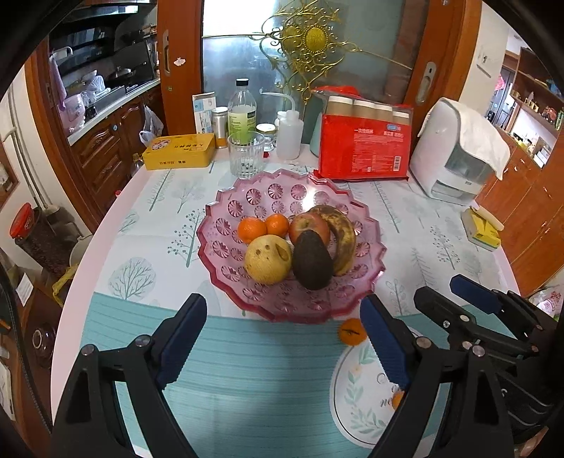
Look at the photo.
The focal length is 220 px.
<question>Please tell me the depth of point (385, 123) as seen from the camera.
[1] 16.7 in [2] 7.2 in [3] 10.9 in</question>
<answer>[1] 16.7 in</answer>
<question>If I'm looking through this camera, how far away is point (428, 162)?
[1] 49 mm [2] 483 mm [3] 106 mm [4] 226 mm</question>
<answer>[2] 483 mm</answer>
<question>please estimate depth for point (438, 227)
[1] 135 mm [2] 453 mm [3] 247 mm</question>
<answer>[2] 453 mm</answer>
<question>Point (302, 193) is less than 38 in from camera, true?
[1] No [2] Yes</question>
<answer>[2] Yes</answer>
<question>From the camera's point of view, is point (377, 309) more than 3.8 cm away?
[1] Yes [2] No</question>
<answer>[1] Yes</answer>
